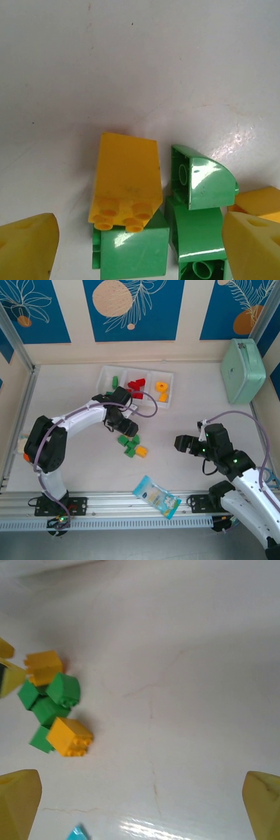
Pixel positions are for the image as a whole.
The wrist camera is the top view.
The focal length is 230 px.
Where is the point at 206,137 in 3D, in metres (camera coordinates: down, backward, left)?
(-0.002, -0.157, -0.045)

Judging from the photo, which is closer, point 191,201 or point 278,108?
point 191,201

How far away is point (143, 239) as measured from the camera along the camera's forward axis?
0.418 ft

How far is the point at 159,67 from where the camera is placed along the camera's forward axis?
0.469ft

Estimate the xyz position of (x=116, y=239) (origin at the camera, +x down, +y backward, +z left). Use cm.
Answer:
(5.4, -12.4, 1.3)

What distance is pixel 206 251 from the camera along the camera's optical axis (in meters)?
0.137

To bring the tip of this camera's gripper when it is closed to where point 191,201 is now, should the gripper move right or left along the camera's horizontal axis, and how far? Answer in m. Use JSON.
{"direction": "right", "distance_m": 0.029}

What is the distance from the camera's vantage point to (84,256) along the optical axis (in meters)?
0.157

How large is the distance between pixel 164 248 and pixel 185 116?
0.268 ft

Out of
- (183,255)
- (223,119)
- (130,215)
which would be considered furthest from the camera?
(223,119)

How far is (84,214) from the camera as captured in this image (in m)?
0.151

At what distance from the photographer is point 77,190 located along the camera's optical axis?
147mm

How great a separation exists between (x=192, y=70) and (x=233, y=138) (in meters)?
0.056

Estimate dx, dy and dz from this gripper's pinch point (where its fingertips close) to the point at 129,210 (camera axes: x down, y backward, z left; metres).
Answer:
(-0.001, -0.015, 0.005)

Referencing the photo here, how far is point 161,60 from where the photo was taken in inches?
5.61

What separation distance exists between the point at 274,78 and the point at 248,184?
7.8 centimetres

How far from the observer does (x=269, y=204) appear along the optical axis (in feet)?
0.491

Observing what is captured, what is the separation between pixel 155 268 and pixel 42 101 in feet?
0.385

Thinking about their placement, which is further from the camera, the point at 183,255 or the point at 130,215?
the point at 183,255

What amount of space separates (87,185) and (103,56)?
81mm

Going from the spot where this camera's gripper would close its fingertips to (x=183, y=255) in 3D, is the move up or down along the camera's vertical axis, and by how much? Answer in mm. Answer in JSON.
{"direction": "down", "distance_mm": 33}

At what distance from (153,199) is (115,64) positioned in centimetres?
8.2

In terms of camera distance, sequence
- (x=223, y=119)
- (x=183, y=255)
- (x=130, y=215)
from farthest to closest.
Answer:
(x=223, y=119) → (x=183, y=255) → (x=130, y=215)

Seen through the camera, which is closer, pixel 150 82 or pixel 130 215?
pixel 130 215

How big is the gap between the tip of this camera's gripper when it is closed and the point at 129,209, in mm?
16

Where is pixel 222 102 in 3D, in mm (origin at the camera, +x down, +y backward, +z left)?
(-25, -155, -56)

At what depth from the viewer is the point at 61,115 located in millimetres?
137
